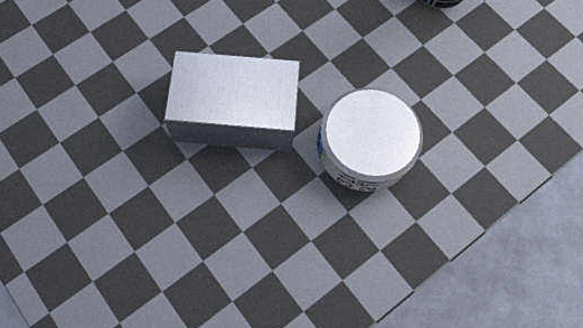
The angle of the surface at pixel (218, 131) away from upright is 0°.
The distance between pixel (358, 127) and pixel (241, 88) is 4.0 in.
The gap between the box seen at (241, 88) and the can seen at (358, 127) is 0.9 in.
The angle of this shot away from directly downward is 20°.
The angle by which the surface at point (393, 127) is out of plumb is 90°.
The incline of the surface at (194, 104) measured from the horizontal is 0°.
